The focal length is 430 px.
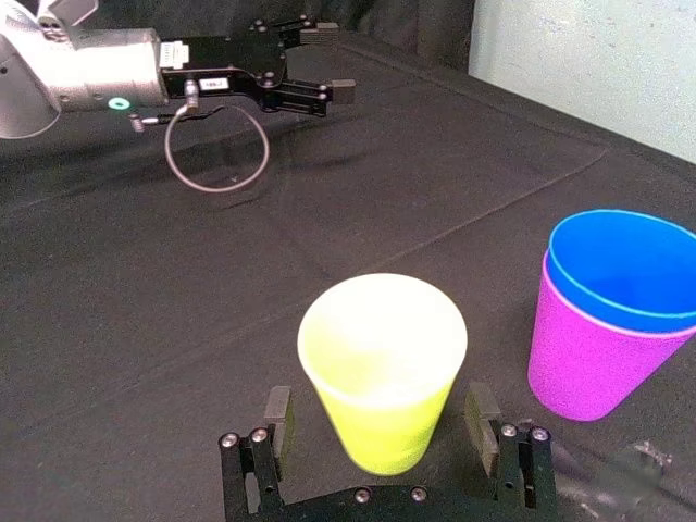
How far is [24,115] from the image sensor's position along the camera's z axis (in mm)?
321

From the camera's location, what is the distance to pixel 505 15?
0.812 m

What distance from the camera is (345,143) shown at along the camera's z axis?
1.497ft

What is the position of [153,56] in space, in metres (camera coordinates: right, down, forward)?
(-0.147, -0.157, 0.315)

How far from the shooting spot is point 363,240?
1.099 feet

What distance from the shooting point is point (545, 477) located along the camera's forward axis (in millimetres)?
139

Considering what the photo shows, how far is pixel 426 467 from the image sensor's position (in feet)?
0.673

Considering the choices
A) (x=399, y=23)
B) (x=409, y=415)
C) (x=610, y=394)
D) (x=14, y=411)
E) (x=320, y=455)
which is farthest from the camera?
(x=399, y=23)

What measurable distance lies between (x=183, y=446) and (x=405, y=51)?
0.646 meters

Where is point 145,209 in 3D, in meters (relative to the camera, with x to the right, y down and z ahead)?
(-0.188, -0.053, 0.388)

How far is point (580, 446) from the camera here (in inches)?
8.12

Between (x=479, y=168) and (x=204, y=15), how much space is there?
542 mm

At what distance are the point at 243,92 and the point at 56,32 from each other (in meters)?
0.128

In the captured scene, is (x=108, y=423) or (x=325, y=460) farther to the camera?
(x=108, y=423)

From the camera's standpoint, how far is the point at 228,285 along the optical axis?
30.8 cm

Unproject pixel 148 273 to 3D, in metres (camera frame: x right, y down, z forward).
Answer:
(-0.154, 0.004, 0.323)

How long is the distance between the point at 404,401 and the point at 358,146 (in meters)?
0.352

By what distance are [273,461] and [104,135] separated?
1.658 ft

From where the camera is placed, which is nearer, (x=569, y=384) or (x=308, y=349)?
(x=308, y=349)

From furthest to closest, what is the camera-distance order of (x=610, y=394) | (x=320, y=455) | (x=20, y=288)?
(x=20, y=288) → (x=320, y=455) → (x=610, y=394)

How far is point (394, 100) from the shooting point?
531mm

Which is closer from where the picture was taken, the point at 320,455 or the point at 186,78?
the point at 320,455

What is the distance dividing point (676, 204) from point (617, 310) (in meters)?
0.258
